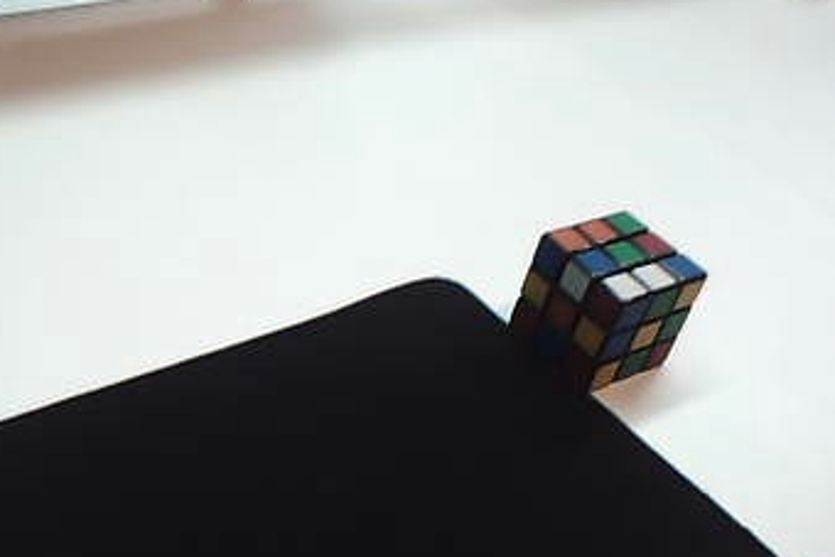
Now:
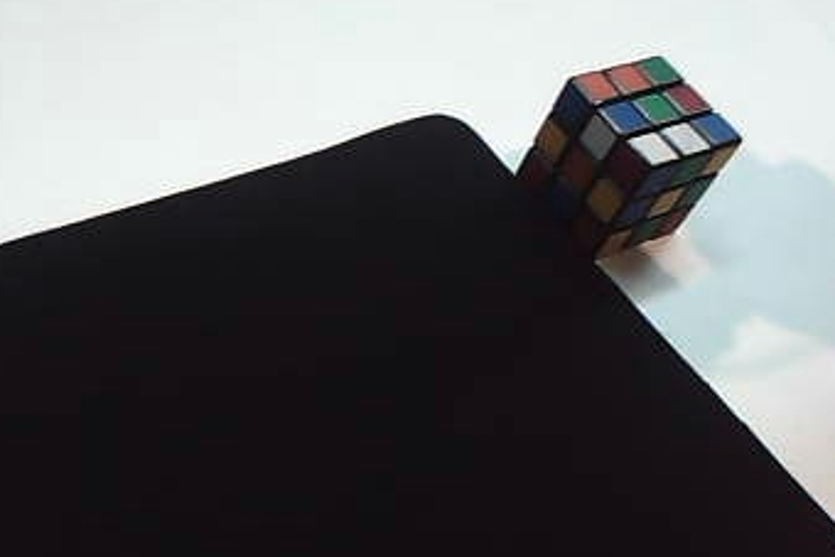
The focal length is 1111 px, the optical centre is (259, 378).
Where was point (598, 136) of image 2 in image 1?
[574, 280]
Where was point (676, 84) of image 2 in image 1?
[642, 232]
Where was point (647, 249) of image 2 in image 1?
[638, 380]
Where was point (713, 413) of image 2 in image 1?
[713, 519]
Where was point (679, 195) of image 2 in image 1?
[657, 328]
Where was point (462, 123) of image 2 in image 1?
[456, 284]
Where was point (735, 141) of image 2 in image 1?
[701, 276]
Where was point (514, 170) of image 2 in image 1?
[507, 320]
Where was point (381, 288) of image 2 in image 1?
[392, 425]
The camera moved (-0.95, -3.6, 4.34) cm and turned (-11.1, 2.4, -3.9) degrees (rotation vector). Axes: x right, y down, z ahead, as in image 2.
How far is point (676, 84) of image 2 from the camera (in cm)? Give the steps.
Match in image 1: (642, 232)
Lens distortion: small
Without the rotation = (642, 232) rotated by (11.1, -2.4, 3.9) degrees = (623, 35)
Shift in x = 623 - 676 = -53 px
Pixels from centre = 623 - 259 = 364 px
Depth = (focal length * move right - pixels from centre * move ahead) / shift = (1111 * (-0.95) - 364 * 4.34) / (-53) = (-1055.45 - 1579.76) / (-53) = -2635.21 / (-53) = 49.7 cm
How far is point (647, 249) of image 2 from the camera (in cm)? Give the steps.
Match in image 1: (638, 380)
Lens distortion: small
Without the rotation = (638, 380) rotated by (11.1, -2.4, 3.9) degrees = (599, 188)
Shift in y = 188 - 249 = -61 px
Pixels from centre = 188 - 378 = -190 px
Depth = (focal length * move down - pixels from centre * move ahead) / shift = (1111 * (-3.6) - (-190) * 4.34) / (-61) = (-3999.6 - (-824.6)) / (-61) = -3175 / (-61) = 52.0 cm
